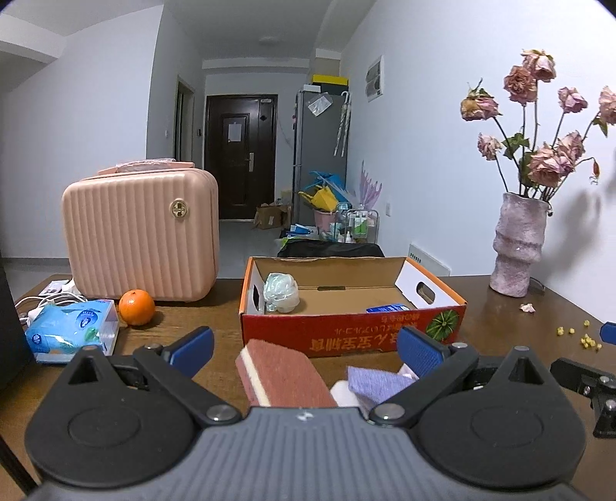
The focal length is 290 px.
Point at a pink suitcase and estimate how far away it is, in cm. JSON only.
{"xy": [144, 230], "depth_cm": 42.3}
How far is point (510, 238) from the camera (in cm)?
53.3
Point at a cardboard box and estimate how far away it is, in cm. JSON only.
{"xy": [330, 322], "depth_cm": 35.2}
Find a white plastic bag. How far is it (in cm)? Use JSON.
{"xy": [281, 293], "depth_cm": 46.6}
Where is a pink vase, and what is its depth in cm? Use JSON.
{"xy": [520, 228], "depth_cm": 50.9}
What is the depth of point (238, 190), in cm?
460.0
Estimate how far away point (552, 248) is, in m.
0.60
